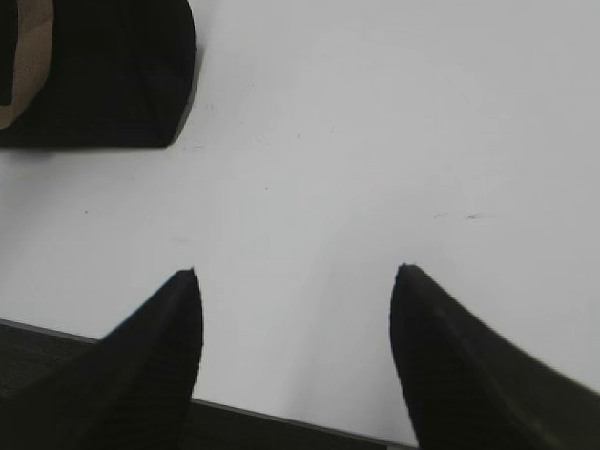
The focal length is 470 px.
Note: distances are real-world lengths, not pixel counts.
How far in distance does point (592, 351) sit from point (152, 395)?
0.335 meters

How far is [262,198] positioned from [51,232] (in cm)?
17.5

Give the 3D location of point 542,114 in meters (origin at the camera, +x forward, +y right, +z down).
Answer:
(0.433, 0.225, -0.102)

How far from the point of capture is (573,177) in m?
0.397

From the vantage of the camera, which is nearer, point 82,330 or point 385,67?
point 82,330

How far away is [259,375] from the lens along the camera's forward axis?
1.063 feet

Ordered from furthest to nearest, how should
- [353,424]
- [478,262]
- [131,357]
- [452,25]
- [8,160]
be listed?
[452,25] → [8,160] → [478,262] → [353,424] → [131,357]

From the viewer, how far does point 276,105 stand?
17.77 inches

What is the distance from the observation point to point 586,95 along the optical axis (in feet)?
1.456

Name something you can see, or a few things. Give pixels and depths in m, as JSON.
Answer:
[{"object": "bag", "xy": [110, 73], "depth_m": 0.371}]

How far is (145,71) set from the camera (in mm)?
376

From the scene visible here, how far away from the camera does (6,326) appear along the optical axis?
358 mm

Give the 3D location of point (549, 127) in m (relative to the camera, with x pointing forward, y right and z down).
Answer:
(0.425, 0.228, -0.089)

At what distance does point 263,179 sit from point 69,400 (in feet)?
1.132

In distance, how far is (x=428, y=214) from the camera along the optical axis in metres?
0.383

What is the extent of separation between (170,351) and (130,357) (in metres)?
0.015

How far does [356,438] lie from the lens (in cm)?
30.6

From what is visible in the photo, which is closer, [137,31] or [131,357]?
[131,357]
